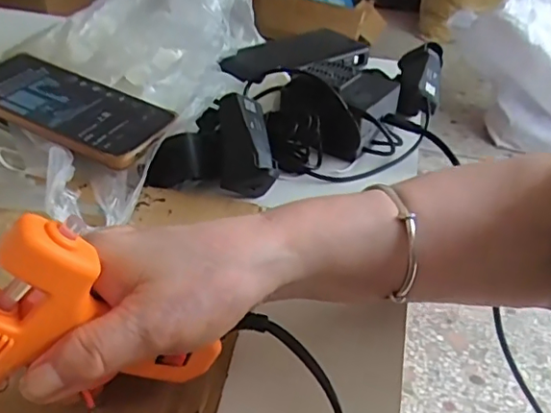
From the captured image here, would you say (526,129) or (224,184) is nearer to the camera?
(224,184)

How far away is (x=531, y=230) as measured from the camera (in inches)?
11.89

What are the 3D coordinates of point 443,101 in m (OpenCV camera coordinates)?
(0.659, -0.413, 2.267)

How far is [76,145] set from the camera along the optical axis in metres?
0.408

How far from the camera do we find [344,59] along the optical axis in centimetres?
59.2

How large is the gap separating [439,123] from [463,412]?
1.209 meters

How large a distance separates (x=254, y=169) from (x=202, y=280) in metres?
0.167

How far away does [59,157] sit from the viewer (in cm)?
38.5

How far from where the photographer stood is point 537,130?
2.004 m

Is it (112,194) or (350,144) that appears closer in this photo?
(112,194)

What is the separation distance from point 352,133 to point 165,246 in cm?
23.9

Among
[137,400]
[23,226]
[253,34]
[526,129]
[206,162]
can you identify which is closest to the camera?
[23,226]

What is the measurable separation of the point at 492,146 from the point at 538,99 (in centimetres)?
23.1

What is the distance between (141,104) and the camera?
454 mm

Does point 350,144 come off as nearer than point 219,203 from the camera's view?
No

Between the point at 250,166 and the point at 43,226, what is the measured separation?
0.194 metres

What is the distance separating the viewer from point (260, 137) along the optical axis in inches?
15.87

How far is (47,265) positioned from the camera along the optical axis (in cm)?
20.4

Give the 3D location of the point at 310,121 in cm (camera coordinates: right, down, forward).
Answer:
(2.6, -6.4, 42.9)

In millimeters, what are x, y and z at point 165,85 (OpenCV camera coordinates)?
(-99, -108, 510)

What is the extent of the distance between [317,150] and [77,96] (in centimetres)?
19.7

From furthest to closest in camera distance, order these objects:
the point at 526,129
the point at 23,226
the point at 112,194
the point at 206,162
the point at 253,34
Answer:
the point at 526,129, the point at 253,34, the point at 206,162, the point at 112,194, the point at 23,226

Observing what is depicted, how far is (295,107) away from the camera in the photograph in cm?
43.4
